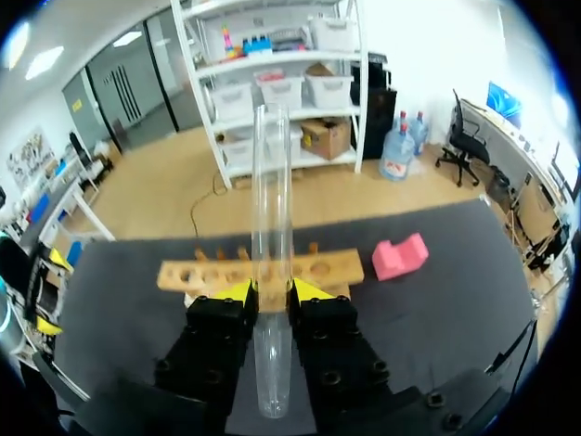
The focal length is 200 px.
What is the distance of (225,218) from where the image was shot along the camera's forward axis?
1.453 meters

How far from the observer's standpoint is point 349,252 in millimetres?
207

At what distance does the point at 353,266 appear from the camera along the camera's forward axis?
0.196 m

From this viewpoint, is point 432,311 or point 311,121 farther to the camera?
point 311,121

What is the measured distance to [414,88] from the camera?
4.665ft

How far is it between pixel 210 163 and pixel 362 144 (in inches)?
61.29

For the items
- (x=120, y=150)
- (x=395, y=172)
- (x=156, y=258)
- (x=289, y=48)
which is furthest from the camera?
(x=120, y=150)

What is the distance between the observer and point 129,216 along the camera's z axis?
1546mm

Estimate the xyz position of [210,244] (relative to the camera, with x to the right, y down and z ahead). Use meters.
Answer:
(-0.143, 0.049, 0.331)

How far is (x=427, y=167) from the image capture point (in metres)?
1.624

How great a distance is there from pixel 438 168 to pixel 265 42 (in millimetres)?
1982

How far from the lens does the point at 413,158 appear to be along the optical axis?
1725 mm

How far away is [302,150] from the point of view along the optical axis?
1.575 meters

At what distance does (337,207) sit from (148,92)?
3.425 metres

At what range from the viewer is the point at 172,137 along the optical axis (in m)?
2.663

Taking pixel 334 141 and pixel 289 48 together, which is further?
pixel 334 141

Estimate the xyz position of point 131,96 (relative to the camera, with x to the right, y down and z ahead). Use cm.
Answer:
(-272.5, -209.7, 202.8)

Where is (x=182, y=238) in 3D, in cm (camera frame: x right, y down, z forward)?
(-21.0, 4.3, 34.2)

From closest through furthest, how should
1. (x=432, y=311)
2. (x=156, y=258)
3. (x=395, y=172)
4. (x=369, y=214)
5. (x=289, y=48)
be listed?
(x=432, y=311) < (x=156, y=258) < (x=289, y=48) < (x=369, y=214) < (x=395, y=172)

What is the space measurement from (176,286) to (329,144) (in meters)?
1.389

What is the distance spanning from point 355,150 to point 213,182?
4.444 feet

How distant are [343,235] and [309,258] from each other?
0.137 meters

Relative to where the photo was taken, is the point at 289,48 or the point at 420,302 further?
the point at 289,48
